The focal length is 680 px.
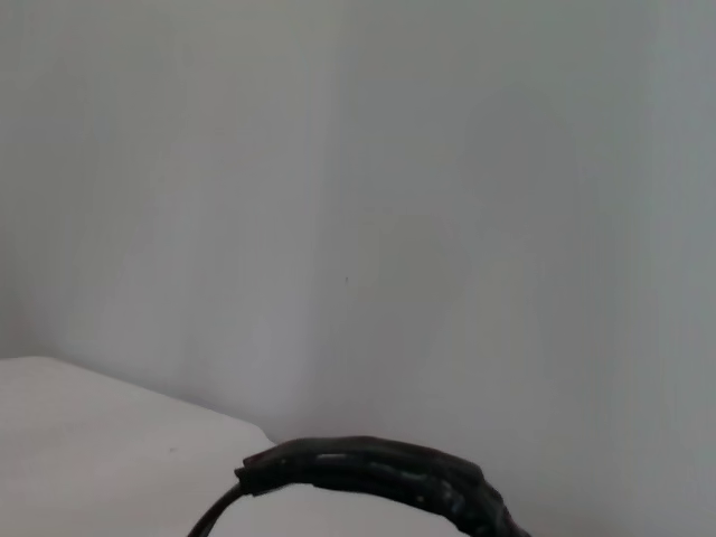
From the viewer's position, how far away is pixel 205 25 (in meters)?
0.684

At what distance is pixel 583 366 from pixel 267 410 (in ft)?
1.044

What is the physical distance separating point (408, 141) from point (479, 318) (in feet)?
0.507

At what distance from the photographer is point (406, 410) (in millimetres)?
571

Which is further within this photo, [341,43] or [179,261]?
[179,261]

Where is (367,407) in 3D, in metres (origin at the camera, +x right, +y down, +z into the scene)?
(0.002, 0.121, 0.594)

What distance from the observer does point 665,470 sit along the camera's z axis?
17.84 inches

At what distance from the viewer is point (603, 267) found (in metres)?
0.468

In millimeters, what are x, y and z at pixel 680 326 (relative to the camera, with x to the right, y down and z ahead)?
(204, 36, 442)

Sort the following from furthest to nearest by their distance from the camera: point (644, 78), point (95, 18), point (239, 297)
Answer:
point (95, 18)
point (239, 297)
point (644, 78)

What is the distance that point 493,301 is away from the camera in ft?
1.700

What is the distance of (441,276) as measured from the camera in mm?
544

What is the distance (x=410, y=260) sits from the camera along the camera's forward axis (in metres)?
0.560

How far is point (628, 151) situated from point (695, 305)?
0.358 ft

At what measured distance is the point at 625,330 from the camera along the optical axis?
0.462 metres

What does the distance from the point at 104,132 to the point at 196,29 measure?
0.188 meters

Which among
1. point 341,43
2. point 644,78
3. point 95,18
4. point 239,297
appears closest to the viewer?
point 644,78

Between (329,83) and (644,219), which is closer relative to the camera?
(644,219)

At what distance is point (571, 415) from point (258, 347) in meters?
0.313

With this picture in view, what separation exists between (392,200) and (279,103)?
0.156 metres

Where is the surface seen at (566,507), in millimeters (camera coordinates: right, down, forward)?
(145, 171, 492)

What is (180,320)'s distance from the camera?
74.0cm

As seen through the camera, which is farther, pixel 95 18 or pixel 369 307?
pixel 95 18
